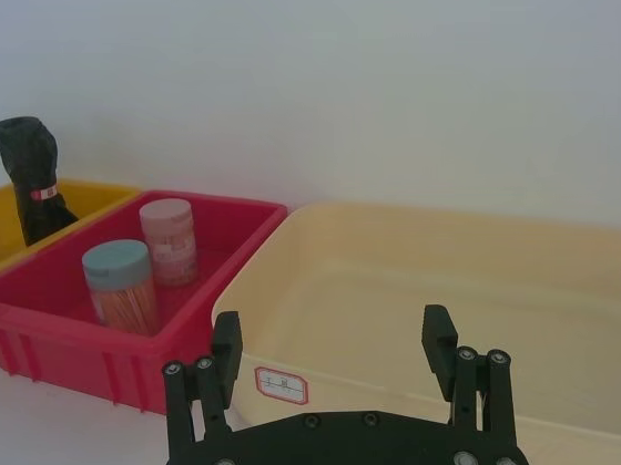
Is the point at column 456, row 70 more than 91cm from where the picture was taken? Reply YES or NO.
NO.

